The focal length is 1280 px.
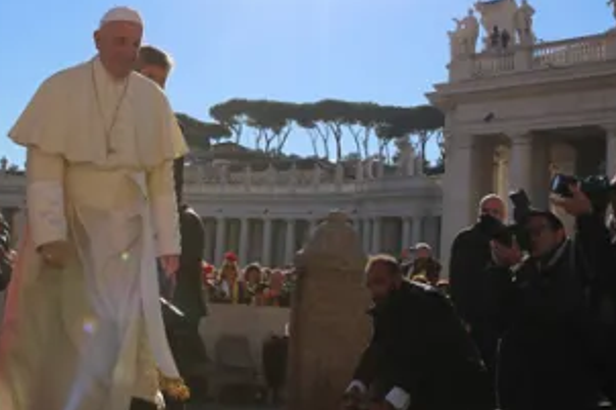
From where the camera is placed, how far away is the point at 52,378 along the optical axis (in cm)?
590

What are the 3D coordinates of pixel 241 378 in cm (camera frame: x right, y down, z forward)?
(-82, 213, 1586)

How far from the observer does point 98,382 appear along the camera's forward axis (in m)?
5.83

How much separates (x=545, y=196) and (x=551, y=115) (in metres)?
2.91

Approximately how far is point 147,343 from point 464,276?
20.2ft

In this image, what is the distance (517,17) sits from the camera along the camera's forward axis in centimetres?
4701

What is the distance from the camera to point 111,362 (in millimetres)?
5877

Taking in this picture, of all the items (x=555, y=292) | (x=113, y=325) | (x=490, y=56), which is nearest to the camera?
(x=113, y=325)

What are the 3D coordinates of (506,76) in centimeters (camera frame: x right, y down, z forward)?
(695, -453, 4566)

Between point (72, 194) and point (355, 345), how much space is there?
360 centimetres

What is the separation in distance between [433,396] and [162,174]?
2.88m

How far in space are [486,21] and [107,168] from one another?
148 ft

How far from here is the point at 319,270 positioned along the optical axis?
9.15 metres

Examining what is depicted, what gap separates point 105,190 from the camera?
6188 mm

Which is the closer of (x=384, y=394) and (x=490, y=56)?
(x=384, y=394)

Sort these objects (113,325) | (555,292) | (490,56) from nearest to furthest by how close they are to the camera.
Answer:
(113,325) < (555,292) < (490,56)

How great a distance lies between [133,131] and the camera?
6.25m

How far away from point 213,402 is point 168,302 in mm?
8402

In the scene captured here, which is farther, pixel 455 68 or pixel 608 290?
pixel 455 68

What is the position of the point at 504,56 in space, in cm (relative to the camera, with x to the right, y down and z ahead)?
(710, -541, 4704)

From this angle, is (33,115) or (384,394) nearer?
(33,115)

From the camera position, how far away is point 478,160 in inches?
1864

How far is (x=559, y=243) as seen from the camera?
8209 millimetres
